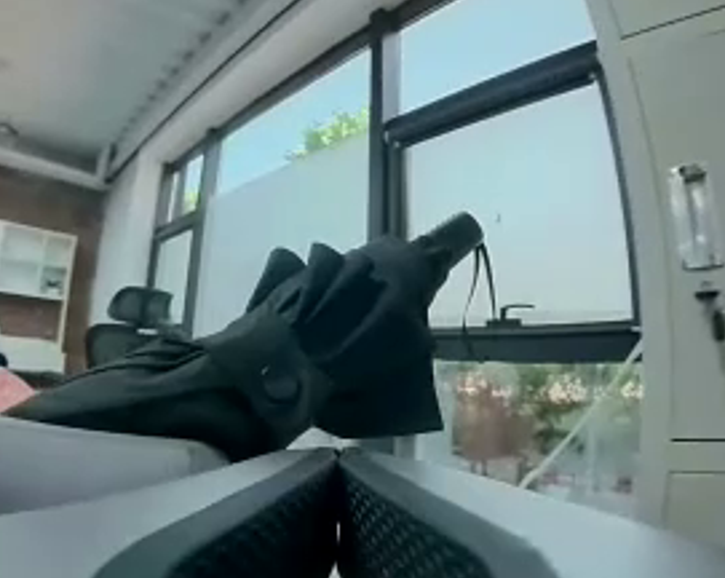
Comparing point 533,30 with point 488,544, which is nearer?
point 488,544

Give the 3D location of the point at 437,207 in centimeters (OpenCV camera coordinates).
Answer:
(27.0, -28.9, 142.0)

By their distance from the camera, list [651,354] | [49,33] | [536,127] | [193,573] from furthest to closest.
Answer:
[49,33] > [536,127] > [651,354] > [193,573]

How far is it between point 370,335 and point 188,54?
112.98 inches

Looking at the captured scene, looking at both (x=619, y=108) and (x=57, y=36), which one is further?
(x=57, y=36)

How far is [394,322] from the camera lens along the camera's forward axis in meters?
0.172

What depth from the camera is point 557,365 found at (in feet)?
3.585

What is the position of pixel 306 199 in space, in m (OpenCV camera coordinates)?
(-0.270, -0.431, 1.903)

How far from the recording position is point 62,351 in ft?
10.639

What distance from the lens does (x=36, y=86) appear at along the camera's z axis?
93.15 inches

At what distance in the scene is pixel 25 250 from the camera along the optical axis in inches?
120.04

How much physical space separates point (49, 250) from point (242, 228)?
2.391 m

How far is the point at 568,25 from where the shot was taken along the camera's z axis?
1.095 meters

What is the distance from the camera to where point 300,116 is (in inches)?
80.38

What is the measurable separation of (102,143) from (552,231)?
392.5 centimetres

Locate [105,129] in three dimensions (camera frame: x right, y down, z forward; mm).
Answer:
(-2308, -1395, 3063)

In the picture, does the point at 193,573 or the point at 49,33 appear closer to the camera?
the point at 193,573

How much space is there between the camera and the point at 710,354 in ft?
1.045

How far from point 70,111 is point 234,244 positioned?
2108mm

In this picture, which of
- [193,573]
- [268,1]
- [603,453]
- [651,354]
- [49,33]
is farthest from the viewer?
[49,33]

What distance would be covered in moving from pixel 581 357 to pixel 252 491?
3.581 ft

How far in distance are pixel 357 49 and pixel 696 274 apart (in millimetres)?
1886

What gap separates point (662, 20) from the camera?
0.349 metres
